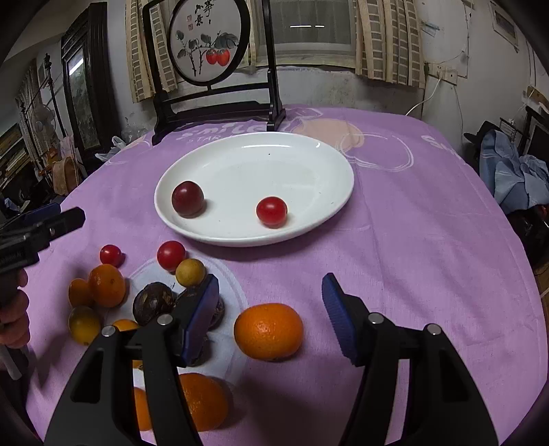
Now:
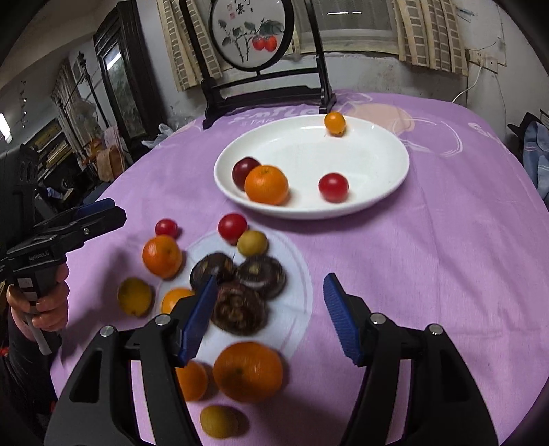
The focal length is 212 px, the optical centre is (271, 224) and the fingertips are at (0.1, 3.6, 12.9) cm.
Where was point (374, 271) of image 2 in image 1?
[314, 298]
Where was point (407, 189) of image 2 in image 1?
[352, 209]
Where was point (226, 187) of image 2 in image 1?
[165, 214]
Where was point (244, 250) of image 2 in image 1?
[182, 280]
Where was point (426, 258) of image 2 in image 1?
[370, 281]
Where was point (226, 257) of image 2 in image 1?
[164, 287]
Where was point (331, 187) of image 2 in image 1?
[269, 212]
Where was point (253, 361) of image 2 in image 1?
[195, 394]
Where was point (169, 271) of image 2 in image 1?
[113, 300]
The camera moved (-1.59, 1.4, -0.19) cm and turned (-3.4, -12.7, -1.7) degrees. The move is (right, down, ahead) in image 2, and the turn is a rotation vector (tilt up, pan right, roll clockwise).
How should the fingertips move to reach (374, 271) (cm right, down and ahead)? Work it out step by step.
In image 1: (314, 298)
Lens distortion: large, but it mostly cancels out here
With the camera's turn undone = (314, 298) rotated by (3.4, 12.7, 1.7) degrees = (362, 291)
Parallax in y = 291 − 271 = 20 px
Pixels from centre = 291 − 224 = 67 px
Depth = (focal length × move down − pixels from centre × move ahead) ÷ parallax = (212 × 1.4 − 67 × (-0.19)) ÷ 20 = (296.8 − (-12.73)) ÷ 20 = 309.53 ÷ 20 = 15.5 cm
Right of the camera ≈ 8.4 cm
Down from the camera ≈ 3.8 cm
Offset = (right, down, depth) − fingertips = (8.4, 3.8, 15.5) − (0.1, 3.6, 12.9) = (8.3, 0.2, 2.6) cm
Would the fingertips close on that exact spot? no
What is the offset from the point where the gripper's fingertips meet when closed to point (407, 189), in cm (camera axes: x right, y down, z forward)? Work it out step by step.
In image 1: (352, 209)
Lens distortion: too large to triangulate
Depth ≈ 20.7 cm
Right of the camera ≈ 15.8 cm
Down from the camera ≈ -4.1 cm
Offset = (right, down, depth) − fingertips = (15.8, -4.1, 20.7) − (0.1, 3.6, 12.9) = (15.7, -7.7, 7.8) cm
Would the fingertips close on that exact spot? no
